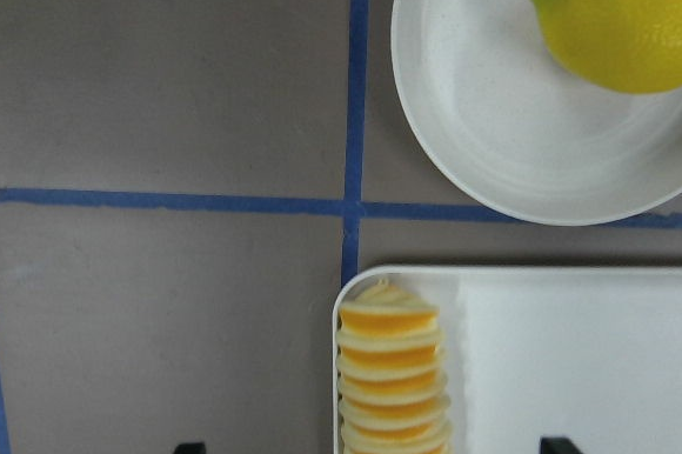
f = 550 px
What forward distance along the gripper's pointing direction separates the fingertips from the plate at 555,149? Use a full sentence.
Only counting the approach direction, the plate at 555,149 is forward of the fingertip plane by 16.2 cm.
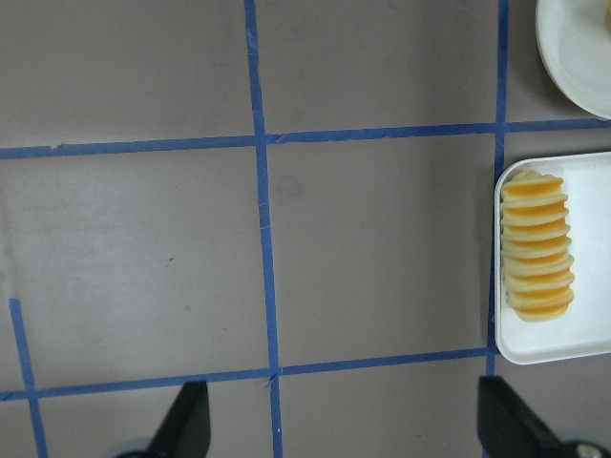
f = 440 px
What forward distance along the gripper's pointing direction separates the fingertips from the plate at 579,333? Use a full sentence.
Only counting the approach direction, the plate at 579,333 is forward of the fingertip plane by 32.5 cm.
